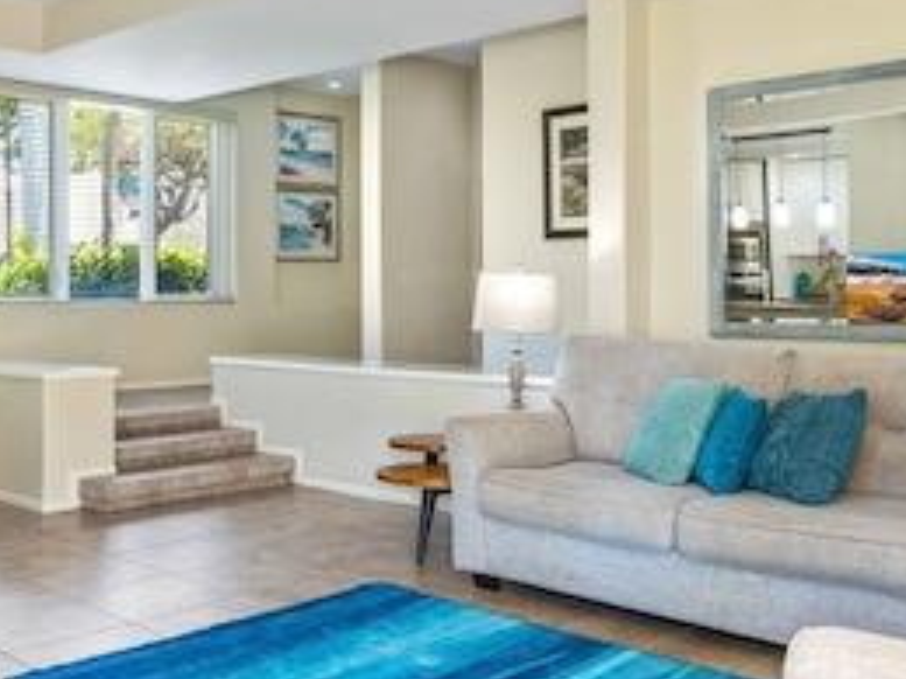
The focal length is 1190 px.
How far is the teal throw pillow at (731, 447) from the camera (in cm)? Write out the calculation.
Edges: (749, 393), (713, 494)
Actual size ≈ 34.3 cm
Size in the image = √((749 - 713)² + (494 - 393)²) = 107 px
Depth = focal length × actual size / size in the image = 1190 × 34.3 / 107 = 381.5 cm
